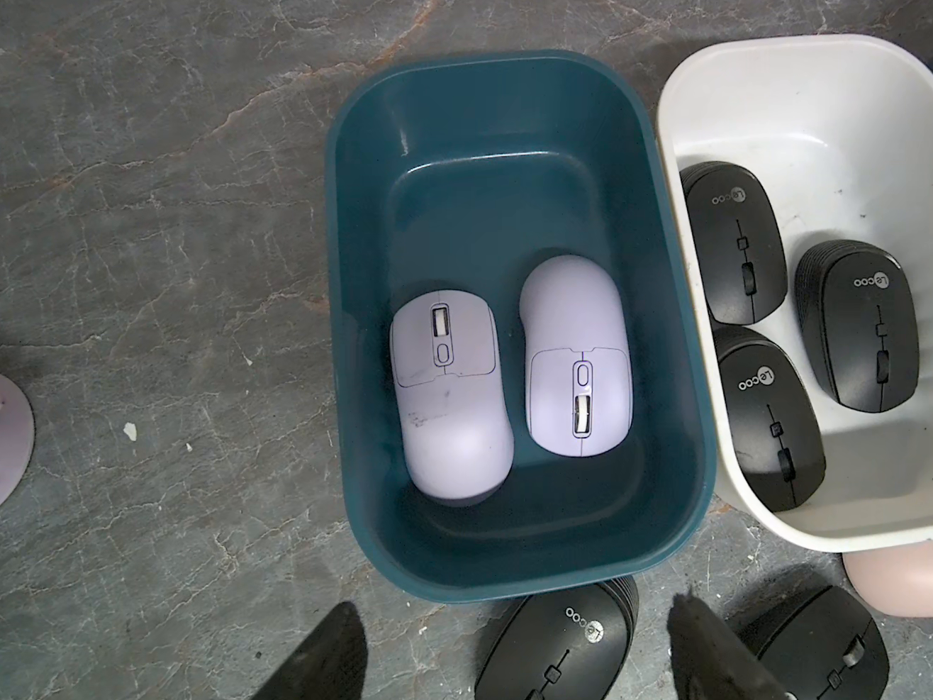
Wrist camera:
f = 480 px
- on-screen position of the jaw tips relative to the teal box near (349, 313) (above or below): Below.
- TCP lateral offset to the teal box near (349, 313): Left 3.2 inches.
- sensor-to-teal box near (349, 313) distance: 8.9 inches.
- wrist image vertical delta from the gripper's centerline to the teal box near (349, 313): Up 0.3 inches.
